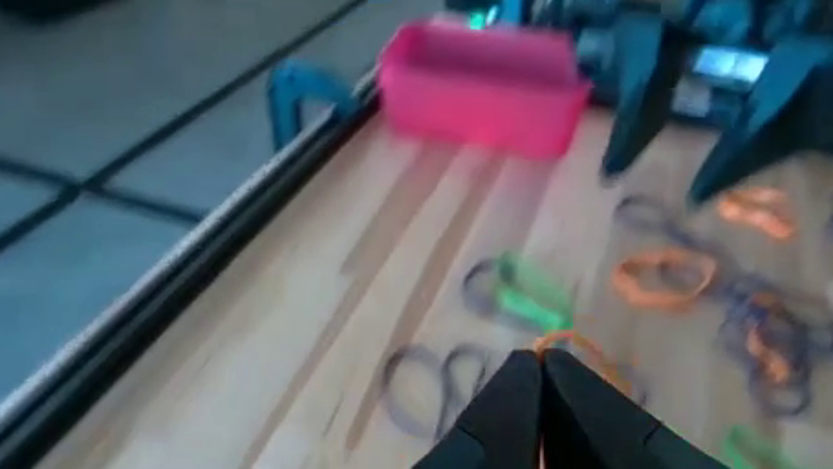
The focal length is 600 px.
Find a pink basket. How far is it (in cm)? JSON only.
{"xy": [482, 88], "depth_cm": 49.6}
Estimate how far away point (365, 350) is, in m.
0.35
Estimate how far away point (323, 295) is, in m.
0.39
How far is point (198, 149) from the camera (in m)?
2.07
